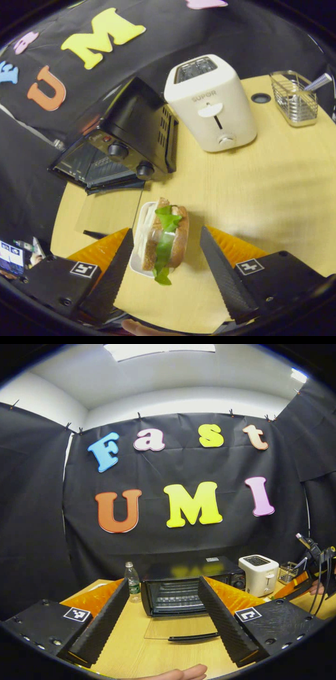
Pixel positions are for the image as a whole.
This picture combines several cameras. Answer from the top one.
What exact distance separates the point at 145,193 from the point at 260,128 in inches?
13.20

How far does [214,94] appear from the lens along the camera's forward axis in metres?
0.187

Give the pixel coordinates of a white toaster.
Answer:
[212, 105]

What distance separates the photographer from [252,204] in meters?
0.213

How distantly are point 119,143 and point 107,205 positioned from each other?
0.997 feet

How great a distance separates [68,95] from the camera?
0.587 m

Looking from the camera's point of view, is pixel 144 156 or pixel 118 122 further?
pixel 144 156

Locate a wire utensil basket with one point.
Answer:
[293,98]

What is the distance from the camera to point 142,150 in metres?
0.252

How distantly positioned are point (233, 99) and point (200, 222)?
0.239m

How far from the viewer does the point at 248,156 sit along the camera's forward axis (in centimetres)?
27.0

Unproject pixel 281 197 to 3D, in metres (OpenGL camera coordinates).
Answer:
(0.188, -0.054, -0.189)

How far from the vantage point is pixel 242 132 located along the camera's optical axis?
0.251m

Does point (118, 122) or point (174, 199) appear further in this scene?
point (174, 199)

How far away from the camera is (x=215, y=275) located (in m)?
0.083

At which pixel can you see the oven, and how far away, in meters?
(128, 135), 0.231 meters

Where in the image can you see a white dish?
(139, 242)

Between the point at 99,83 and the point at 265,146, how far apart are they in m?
0.719

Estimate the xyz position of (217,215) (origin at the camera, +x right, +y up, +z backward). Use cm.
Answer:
(8.7, -9.2, -23.7)

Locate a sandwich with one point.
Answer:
(165,236)

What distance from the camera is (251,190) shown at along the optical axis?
229mm
